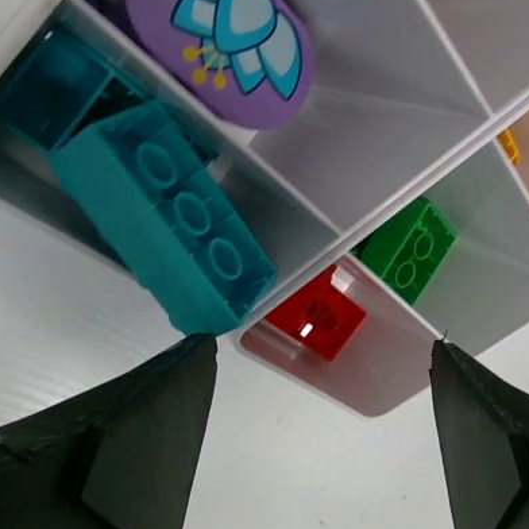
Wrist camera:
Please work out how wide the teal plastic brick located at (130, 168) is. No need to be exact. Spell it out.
three centimetres
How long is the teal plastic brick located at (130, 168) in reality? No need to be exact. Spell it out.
six centimetres
